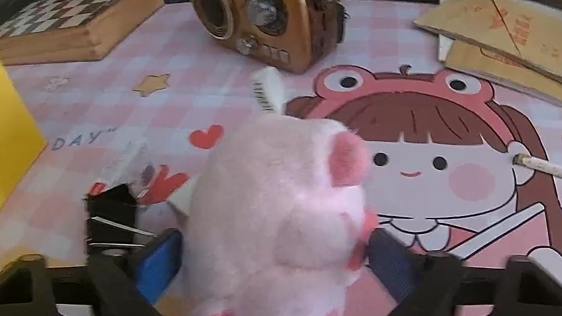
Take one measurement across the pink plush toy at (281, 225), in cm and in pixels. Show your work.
Real size: about 6.6 cm
Edge pixels: (185, 231), (376, 220)
Apparent size = sqrt((376 - 185)^2 + (231 - 220)^2) = 191 px
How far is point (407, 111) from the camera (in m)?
0.25
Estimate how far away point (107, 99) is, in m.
0.32
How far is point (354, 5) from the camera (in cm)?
38.9
